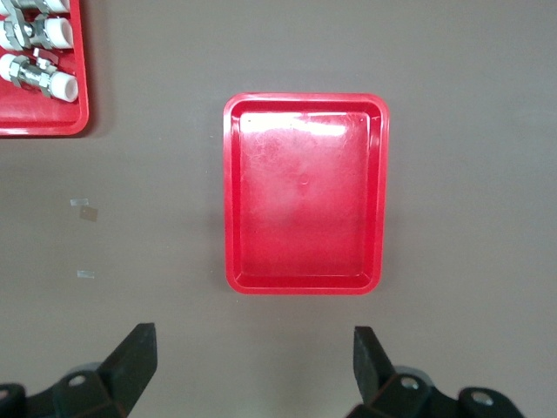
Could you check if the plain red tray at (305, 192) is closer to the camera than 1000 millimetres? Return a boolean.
True
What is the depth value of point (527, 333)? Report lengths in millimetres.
It's about 617 millimetres away.
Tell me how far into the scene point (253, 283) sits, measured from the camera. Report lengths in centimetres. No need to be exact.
It's roughly 58 centimetres from the lens.
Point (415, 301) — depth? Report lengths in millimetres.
It's roughly 609 millimetres from the lens.
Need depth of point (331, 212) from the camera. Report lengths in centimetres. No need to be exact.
The depth is 58 centimetres.
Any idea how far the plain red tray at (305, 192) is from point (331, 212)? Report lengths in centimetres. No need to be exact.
Roughly 6 centimetres.
